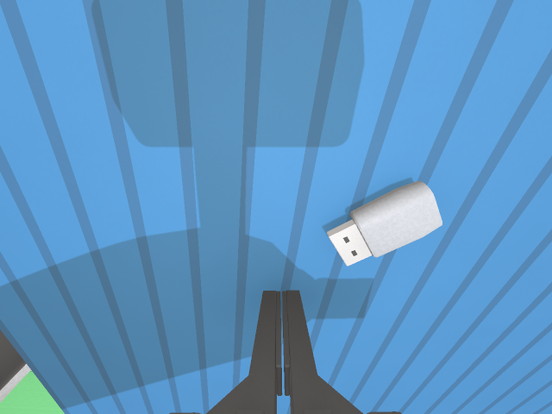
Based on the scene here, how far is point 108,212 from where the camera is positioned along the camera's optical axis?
6.6 centimetres

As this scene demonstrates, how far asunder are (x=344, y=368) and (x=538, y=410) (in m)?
0.14

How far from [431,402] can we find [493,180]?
0.14m

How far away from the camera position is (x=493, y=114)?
0.175ft

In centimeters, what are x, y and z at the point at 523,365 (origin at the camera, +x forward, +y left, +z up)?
(10.6, -13.0, -8.3)

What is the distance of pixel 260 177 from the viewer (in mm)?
61

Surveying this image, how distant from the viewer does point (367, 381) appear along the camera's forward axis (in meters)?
0.11

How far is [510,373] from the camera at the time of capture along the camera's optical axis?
109 millimetres

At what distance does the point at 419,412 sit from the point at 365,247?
151 millimetres

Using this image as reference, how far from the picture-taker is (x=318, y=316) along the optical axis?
89mm

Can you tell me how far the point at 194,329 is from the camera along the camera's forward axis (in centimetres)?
9.2

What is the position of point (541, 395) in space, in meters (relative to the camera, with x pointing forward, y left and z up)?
(0.120, -0.158, -0.112)

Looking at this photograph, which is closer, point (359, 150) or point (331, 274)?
point (359, 150)

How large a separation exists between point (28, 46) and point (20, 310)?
0.343ft

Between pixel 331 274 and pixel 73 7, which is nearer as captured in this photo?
pixel 73 7

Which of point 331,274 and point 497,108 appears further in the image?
point 331,274

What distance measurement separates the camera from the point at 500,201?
6.4cm
